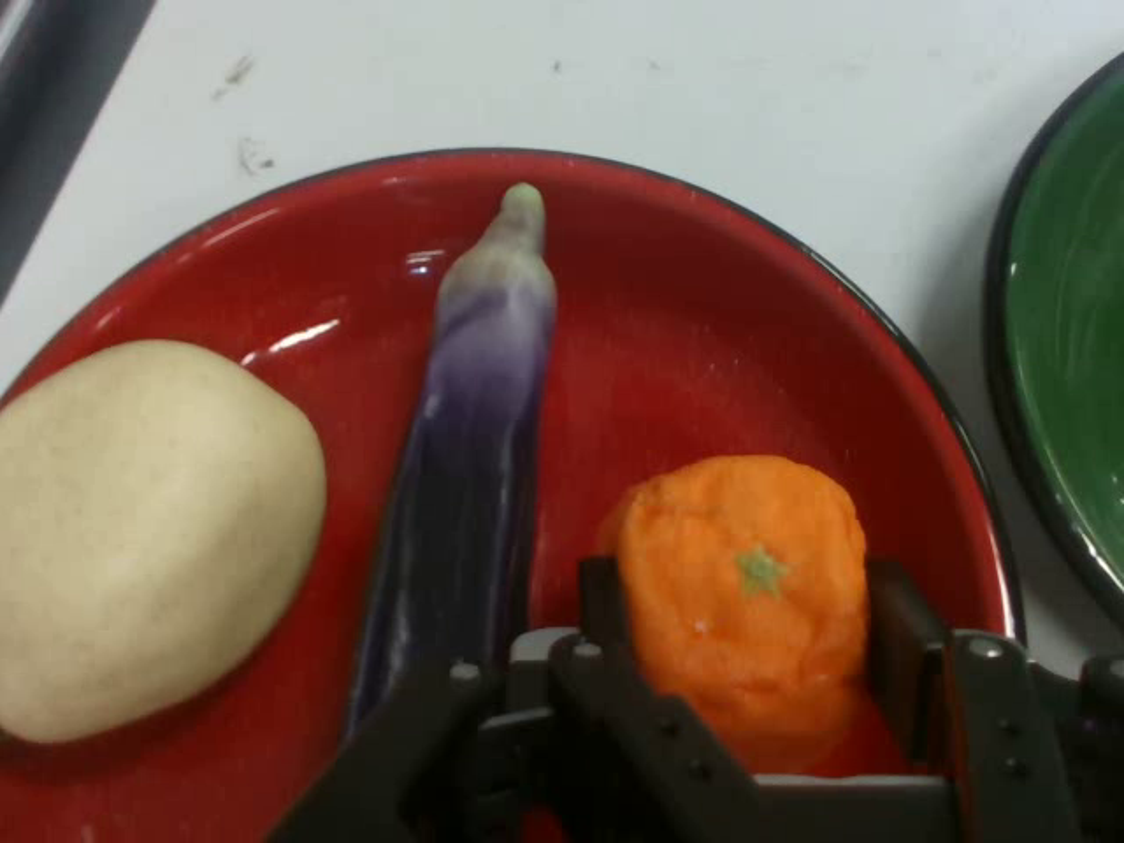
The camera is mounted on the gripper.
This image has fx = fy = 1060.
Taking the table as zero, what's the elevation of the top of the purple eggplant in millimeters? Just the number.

37

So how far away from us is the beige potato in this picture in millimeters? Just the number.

212

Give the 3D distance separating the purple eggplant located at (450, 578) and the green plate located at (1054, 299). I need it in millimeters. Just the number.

158

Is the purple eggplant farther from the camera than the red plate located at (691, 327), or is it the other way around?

red plate

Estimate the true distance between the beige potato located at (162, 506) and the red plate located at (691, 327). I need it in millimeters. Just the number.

134

